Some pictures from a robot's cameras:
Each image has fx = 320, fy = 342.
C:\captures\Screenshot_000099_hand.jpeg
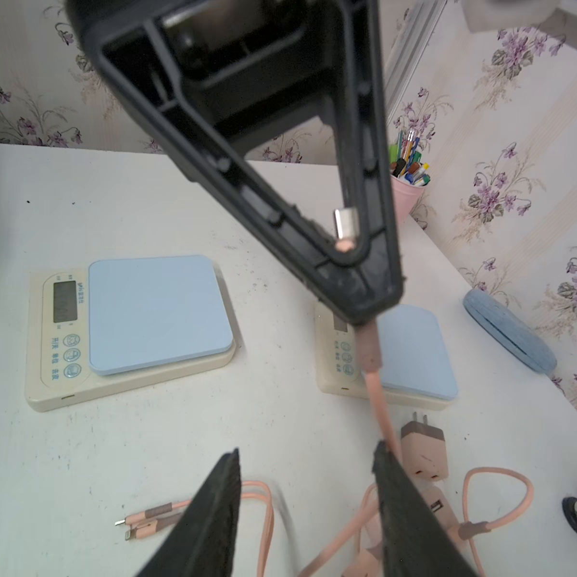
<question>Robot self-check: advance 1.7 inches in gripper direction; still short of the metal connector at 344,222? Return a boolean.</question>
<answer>False</answer>
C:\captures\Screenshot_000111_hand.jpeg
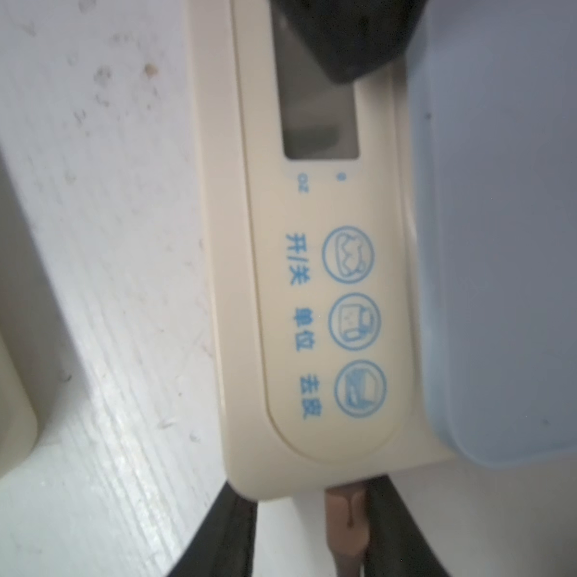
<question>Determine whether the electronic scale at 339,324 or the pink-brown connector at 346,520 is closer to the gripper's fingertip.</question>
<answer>pink-brown connector</answer>
